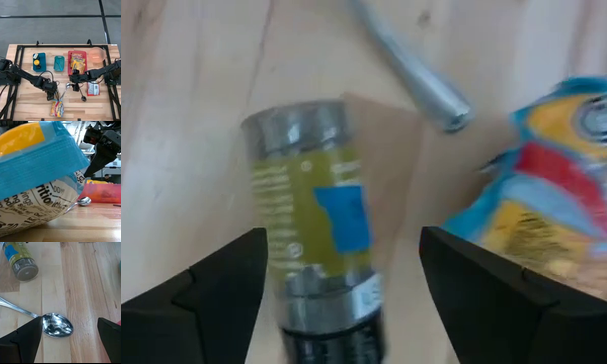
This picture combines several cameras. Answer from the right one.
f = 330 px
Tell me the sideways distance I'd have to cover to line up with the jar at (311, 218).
Left by 1.3 cm

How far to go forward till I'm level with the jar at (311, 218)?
0.8 cm

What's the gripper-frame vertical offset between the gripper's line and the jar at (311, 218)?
Up by 0.5 cm

